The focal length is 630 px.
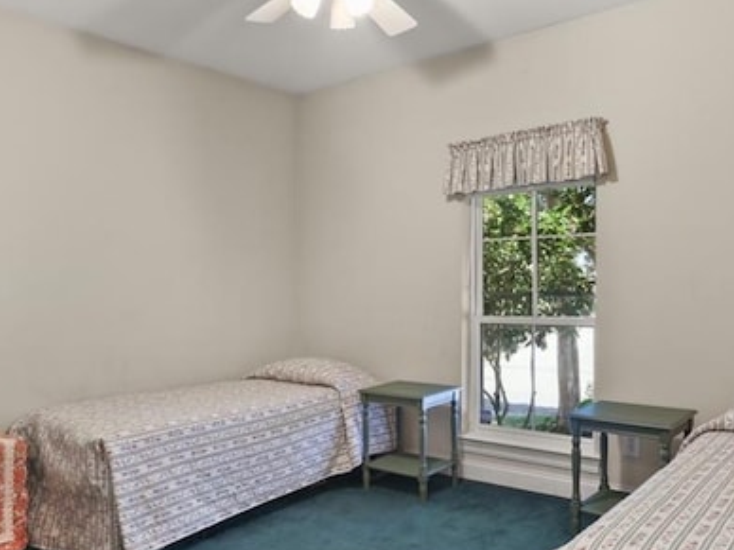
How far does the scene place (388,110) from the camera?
4449 mm

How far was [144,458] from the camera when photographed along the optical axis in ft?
9.56

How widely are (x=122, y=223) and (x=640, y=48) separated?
3.17 m

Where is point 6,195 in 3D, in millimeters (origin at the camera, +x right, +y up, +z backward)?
(-1912, 416, -3525)

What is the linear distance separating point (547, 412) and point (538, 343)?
0.44 meters

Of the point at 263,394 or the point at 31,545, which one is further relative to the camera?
the point at 263,394

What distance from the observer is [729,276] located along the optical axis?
9.98 feet

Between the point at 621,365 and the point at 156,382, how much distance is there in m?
2.85

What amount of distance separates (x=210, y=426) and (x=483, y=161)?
7.24ft

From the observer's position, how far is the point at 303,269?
4.97 metres

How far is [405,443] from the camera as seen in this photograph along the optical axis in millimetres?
4353

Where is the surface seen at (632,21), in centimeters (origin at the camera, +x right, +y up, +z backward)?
(144, 136, -340)

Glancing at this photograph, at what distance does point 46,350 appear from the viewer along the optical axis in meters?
3.62

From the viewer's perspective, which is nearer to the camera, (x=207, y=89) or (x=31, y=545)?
(x=31, y=545)

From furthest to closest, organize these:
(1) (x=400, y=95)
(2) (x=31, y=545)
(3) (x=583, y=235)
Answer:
(1) (x=400, y=95)
(3) (x=583, y=235)
(2) (x=31, y=545)

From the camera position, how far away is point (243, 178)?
15.4 feet

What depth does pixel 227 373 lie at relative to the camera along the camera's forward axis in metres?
4.53

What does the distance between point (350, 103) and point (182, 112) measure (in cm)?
117

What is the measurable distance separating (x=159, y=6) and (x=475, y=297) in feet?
8.04

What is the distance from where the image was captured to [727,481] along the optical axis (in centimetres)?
192

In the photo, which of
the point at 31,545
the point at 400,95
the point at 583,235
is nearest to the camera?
the point at 31,545

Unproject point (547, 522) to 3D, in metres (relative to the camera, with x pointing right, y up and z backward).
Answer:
(0.95, -1.30, -3.19)

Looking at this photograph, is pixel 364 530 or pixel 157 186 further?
pixel 157 186
